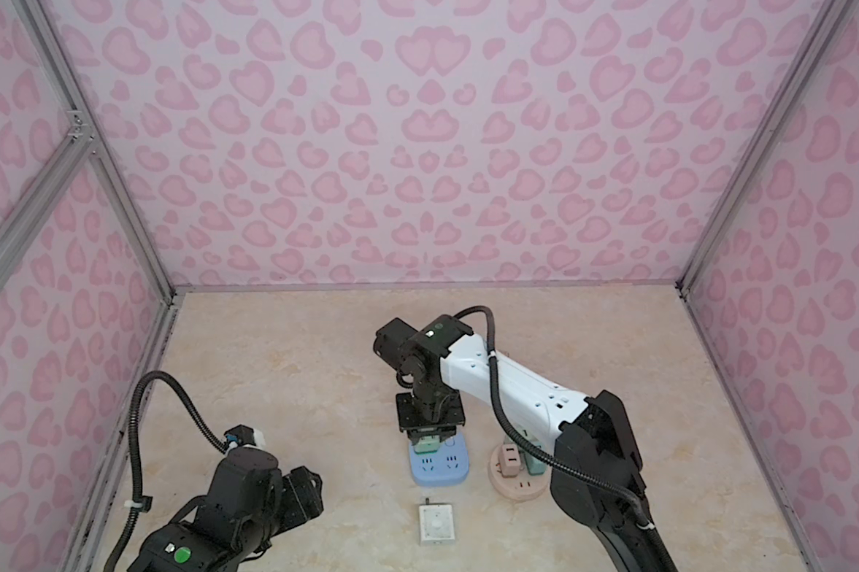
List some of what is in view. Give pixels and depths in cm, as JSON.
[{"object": "white square plug adapter", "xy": [436, 522], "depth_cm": 86.2}, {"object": "diagonal aluminium frame bar", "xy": [31, 206], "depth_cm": 79.6}]
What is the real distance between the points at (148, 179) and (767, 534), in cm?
125.3
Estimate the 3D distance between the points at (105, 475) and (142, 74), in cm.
70.2
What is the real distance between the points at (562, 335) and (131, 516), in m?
0.857
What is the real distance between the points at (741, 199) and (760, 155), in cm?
9.7
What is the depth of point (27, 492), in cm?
83.3
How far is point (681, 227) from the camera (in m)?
1.158
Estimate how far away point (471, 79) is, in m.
0.924
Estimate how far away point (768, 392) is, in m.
1.023
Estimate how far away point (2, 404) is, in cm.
78.4
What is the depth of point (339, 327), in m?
1.165
